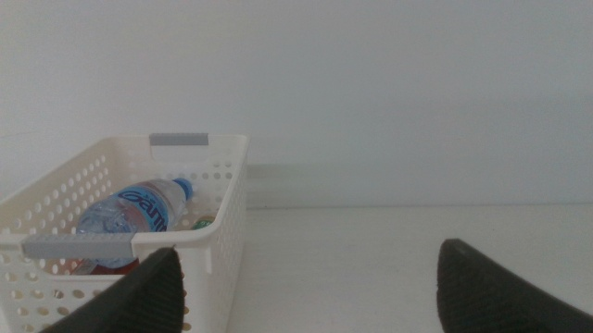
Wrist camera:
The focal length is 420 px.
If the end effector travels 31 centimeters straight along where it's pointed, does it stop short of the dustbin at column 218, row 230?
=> nope
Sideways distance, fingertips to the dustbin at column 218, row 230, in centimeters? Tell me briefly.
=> It's 6 centimeters to the left.
